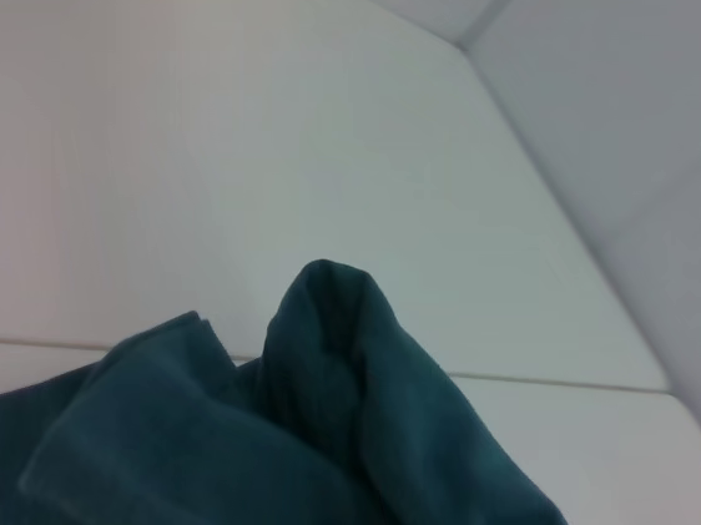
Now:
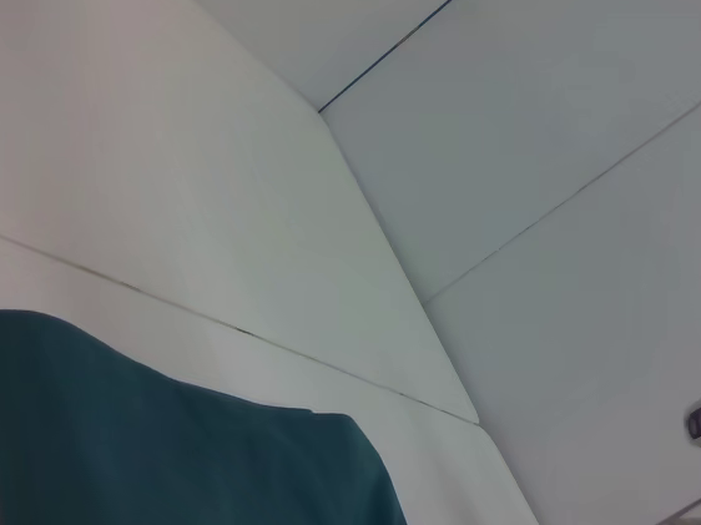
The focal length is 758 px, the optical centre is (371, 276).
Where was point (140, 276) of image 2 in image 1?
[230, 342]
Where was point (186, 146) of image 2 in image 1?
[293, 158]
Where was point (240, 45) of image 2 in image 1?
[364, 5]
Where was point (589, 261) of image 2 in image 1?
out of view
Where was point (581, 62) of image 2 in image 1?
out of view
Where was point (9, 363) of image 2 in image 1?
[62, 508]
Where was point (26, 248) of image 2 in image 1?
[91, 353]
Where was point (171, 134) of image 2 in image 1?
[275, 148]
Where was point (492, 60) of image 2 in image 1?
out of view
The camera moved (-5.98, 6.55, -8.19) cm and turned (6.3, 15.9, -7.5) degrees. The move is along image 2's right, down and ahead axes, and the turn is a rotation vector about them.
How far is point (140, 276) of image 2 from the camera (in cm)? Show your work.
Match in image 1: (230, 342)
Lens distortion: small
Without the rotation = (230, 342) rotated by (-6.3, -15.9, 7.5) degrees = (-24, 402)
Disparity in x = -24 - 140 = -164 px
Pixels from centre = -24 - 371 = -395 px
Depth = (focal length · move right - pixels from centre · move ahead) / disparity = (758 · (-5.98) - (-395) · (-8.19)) / (-164) = (-4532.84 - 3235.05) / (-164) = -7767.89 / (-164) = 47.4 cm
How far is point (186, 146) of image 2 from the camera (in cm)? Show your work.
Match in image 1: (293, 158)
Lens distortion: small
Without the rotation = (293, 158) rotated by (-6.3, -15.9, 7.5) degrees = (83, 213)
Disparity in x = 83 - 186 = -103 px
Pixels from centre = 83 - 371 = -288 px
Depth = (focal length · move right - pixels from centre · move ahead) / disparity = (758 · (-5.98) - (-288) · (-8.19)) / (-103) = (-4532.84 - 2358.72) / (-103) = -6891.56 / (-103) = 66.9 cm
